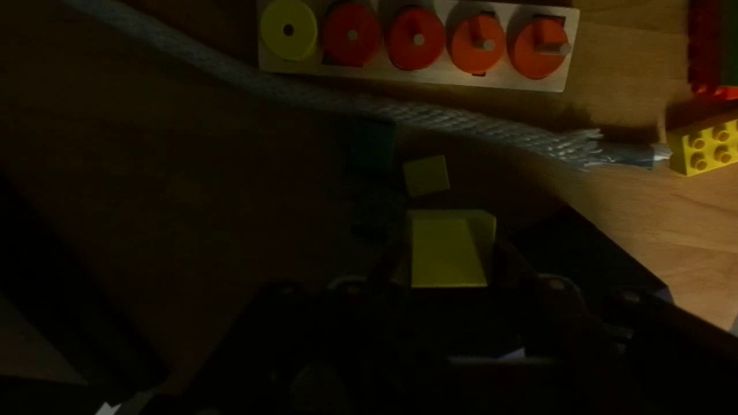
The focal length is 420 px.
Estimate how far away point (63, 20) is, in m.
0.301
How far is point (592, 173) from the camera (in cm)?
32.9
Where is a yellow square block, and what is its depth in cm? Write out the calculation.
Position in the image: (448, 251)
Edges: (410, 248), (492, 248)
Apparent span = 492 - 410 = 82 px
Actual span ~ 3.1 cm
Depth = focal length * actual span / apparent span = 420 * 3.1 / 82 = 15.9 cm
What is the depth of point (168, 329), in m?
0.391
